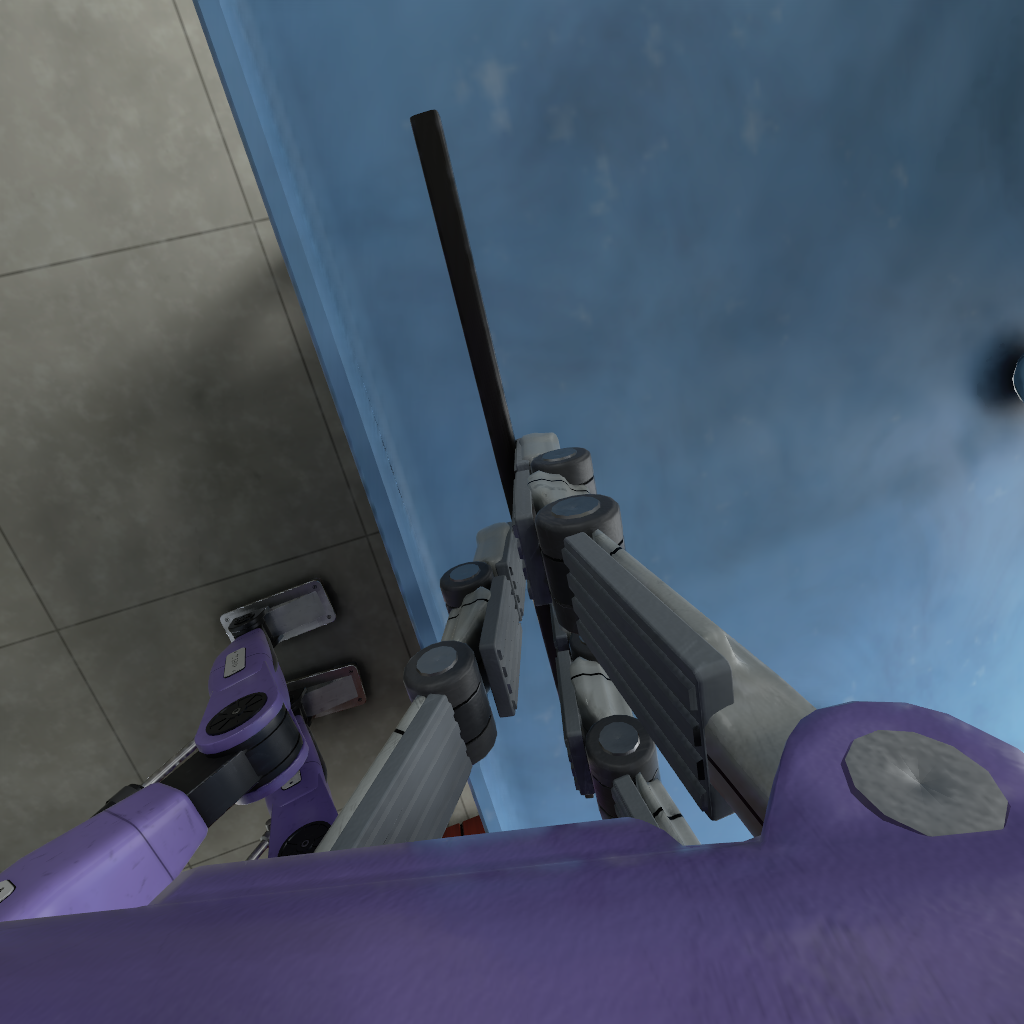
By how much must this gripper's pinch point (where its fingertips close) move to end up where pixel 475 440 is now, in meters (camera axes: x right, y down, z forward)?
(-0.022, -0.050, 0.066)

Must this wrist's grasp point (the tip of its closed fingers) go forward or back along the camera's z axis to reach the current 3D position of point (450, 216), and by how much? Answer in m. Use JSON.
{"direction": "back", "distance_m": 0.024}

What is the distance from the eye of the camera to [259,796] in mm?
531

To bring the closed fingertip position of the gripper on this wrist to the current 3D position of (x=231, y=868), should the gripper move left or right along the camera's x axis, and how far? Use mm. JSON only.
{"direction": "left", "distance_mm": 30}

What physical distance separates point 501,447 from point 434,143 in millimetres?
77

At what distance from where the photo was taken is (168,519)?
925 millimetres

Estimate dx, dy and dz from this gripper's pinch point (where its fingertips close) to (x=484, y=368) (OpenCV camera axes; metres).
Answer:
(-0.013, -0.059, -0.010)

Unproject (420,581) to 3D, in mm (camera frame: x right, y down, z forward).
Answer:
(-38, 29, 199)

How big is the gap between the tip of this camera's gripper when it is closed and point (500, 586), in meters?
0.027

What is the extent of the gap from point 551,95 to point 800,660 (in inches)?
11.91

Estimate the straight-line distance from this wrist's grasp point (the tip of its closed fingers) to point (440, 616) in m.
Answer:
0.086

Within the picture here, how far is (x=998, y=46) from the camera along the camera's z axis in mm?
221

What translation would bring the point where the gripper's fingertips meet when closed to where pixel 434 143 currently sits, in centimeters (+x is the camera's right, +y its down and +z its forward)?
(-2.4, -10.8, -2.9)

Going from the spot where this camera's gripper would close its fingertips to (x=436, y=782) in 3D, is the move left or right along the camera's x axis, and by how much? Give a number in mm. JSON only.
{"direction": "left", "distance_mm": 19}

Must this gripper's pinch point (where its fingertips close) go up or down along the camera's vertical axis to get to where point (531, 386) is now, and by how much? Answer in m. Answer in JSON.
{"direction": "up", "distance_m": 0.074}

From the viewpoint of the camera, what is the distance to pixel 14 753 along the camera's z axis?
0.957 m

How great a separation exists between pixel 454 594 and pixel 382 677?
1049 millimetres

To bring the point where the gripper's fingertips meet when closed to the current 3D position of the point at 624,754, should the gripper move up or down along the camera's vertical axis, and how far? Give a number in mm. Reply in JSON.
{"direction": "down", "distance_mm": 32}

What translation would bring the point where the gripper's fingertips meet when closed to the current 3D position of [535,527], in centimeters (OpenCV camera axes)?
(-0.1, -1.5, -5.7)

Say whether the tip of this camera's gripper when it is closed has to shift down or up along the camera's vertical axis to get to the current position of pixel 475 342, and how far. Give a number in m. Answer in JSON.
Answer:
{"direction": "up", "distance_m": 0.065}
